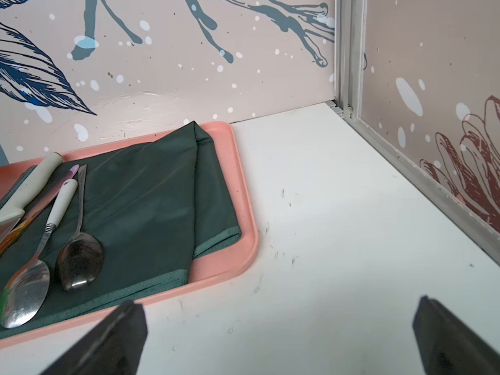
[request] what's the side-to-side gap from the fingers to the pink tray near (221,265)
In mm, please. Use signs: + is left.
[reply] +51
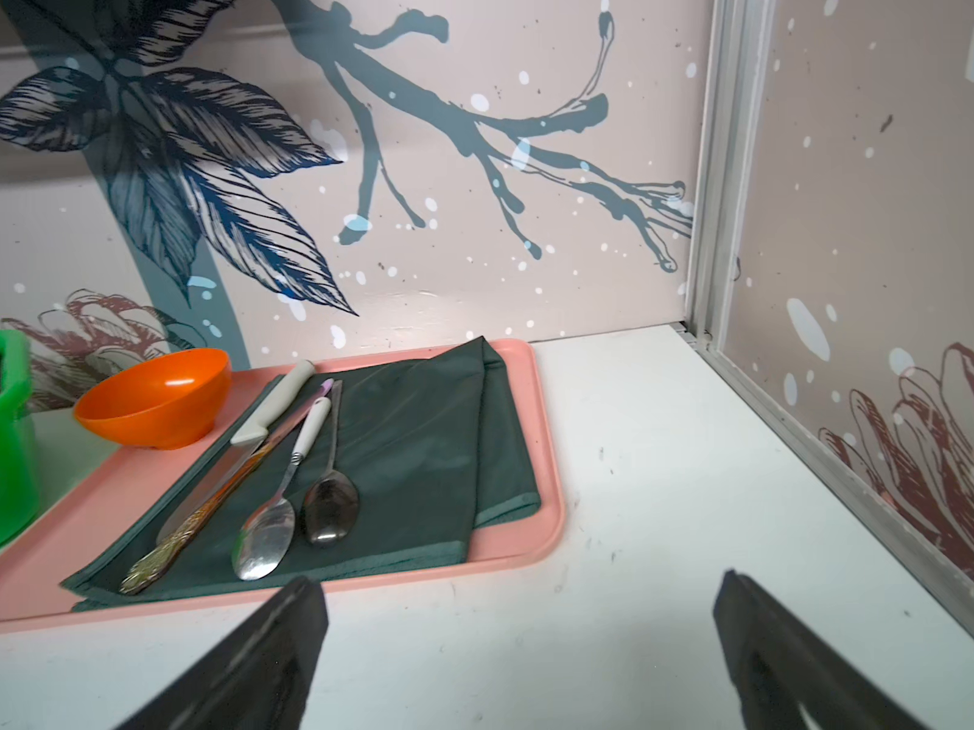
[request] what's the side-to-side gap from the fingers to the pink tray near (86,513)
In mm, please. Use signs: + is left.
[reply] +333
